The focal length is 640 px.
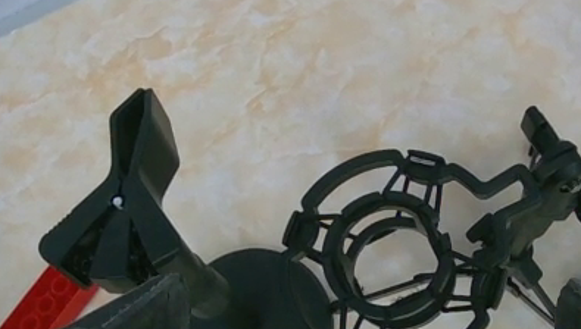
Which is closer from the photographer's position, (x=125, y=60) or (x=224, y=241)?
(x=224, y=241)

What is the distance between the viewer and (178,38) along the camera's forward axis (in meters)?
0.547

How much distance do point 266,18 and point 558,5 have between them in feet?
0.781

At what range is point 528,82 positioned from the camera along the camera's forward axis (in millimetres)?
479

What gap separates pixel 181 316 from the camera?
0.485 ft

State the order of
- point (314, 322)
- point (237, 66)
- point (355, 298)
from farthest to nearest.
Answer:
point (237, 66), point (314, 322), point (355, 298)

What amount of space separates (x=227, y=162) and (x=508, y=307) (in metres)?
0.232

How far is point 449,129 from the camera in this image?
47.4 centimetres

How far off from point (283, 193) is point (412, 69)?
0.465ft

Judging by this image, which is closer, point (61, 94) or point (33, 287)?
point (33, 287)

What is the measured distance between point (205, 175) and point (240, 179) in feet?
0.091

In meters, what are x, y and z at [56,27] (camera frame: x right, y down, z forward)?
(-0.195, -0.115, 0.571)

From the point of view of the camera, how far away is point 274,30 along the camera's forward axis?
0.536 metres

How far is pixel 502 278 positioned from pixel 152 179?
0.471ft

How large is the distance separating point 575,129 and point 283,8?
0.838 feet

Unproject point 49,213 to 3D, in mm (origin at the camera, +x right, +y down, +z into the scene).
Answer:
(-180, 38, 500)

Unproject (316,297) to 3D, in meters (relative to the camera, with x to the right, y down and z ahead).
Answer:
(0.019, 0.091, 0.428)

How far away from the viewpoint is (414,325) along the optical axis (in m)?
0.246

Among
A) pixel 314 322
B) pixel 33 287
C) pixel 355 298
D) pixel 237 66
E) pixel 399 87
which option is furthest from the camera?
pixel 237 66

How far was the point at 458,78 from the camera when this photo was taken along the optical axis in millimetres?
490

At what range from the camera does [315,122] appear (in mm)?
495

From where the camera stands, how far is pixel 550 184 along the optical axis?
24.8cm

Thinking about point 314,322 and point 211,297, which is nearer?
point 211,297
